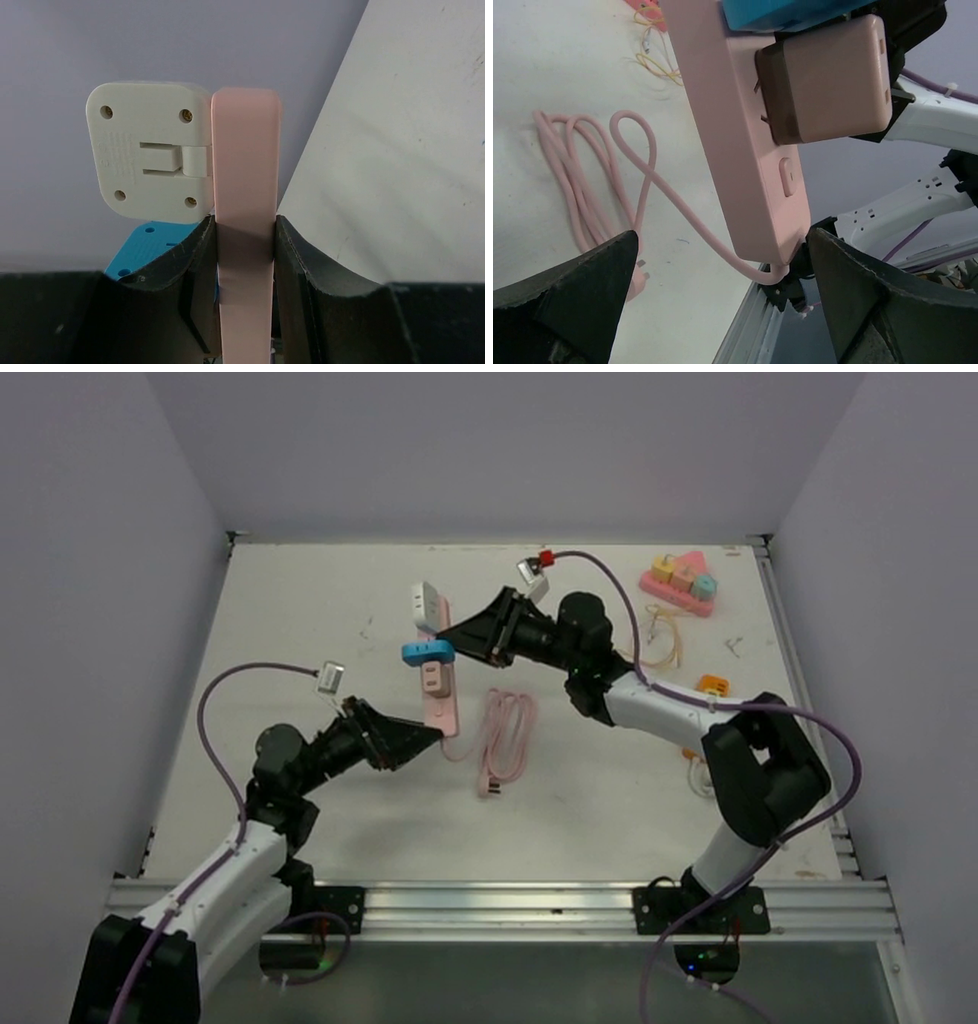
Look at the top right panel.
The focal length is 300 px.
**Question:** Is the pink power strip at column 735, row 144 less than 0.07 m away from the gripper tips or not? Write 1 for yes and 0 for no.
**Answer:** 1

